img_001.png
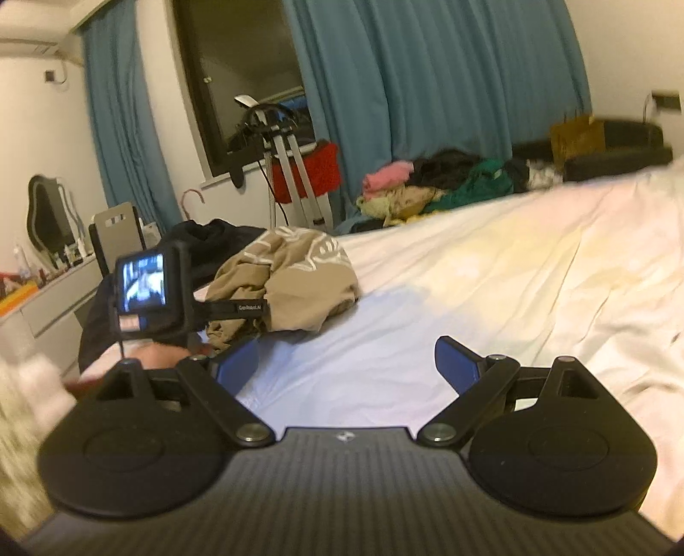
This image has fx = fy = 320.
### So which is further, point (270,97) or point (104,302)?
The more distant is point (270,97).

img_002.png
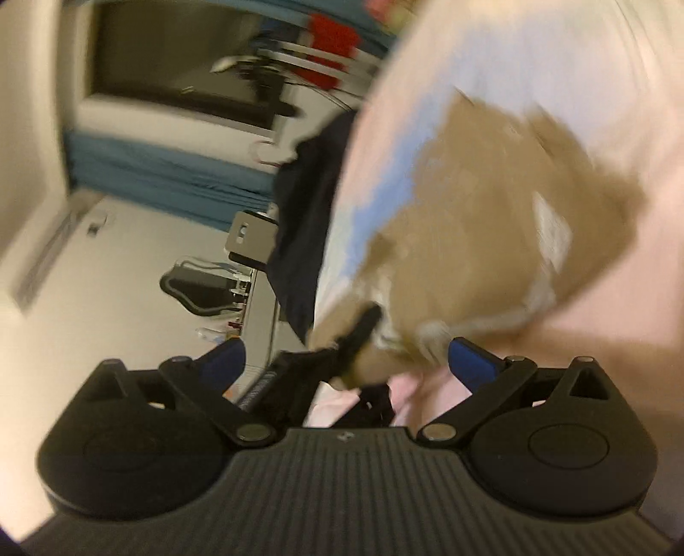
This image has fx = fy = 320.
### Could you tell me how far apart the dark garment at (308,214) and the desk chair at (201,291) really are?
Best guess: 1.44 m.

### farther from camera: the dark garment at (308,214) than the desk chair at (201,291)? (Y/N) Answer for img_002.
N

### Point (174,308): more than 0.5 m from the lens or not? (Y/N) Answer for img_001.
N

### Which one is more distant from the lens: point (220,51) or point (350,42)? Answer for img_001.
Point (220,51) is deeper.

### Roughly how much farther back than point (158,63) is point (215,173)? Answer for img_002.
Roughly 0.54 m farther from the camera.

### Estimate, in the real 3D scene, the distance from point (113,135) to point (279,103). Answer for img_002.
roughly 1.26 m

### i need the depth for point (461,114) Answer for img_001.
Roughly 1.41 m.

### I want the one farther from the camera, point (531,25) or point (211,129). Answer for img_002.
It would be point (211,129).

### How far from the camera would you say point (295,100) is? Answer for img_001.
Roughly 1.61 m from the viewpoint.

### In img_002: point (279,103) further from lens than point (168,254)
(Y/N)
N

